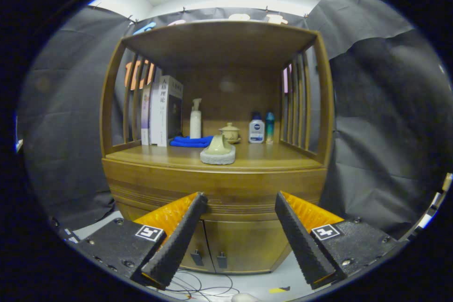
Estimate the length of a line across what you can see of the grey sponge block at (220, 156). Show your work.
Physical span ≈ 7.2 cm
Edge pixels: (200, 159), (235, 154)
Span in pixels = √((235 − 200)² + (159 − 154)²) = 35 px
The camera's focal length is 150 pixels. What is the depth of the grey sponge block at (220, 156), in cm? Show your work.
Distance from the camera = focal length × physical span ÷ span in pixels = 150 × 7.2 ÷ 35 = 30.9 cm
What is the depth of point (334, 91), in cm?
87.8
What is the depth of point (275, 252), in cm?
33.3
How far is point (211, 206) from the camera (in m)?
0.285
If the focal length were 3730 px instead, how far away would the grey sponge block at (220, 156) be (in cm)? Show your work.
Distance from the camera = focal length × physical span ÷ span in pixels = 3730 × 7.2 ÷ 35 = 767.3 cm
